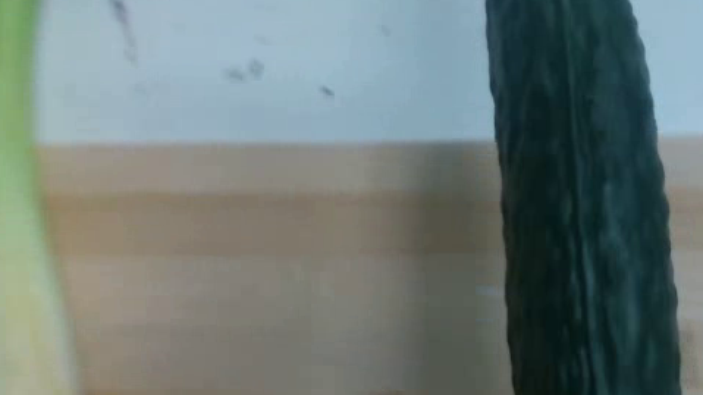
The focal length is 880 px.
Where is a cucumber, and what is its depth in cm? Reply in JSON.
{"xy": [590, 292], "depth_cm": 15.1}
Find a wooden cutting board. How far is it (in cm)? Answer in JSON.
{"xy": [286, 310], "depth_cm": 29.6}
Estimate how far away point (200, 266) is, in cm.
30.1
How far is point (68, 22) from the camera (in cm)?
34.7
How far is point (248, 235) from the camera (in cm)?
30.4
